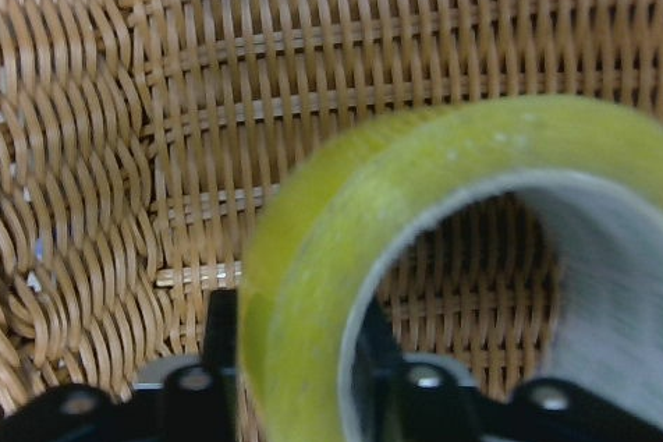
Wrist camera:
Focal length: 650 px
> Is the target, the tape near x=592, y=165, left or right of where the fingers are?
right
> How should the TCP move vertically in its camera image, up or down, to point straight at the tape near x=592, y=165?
up
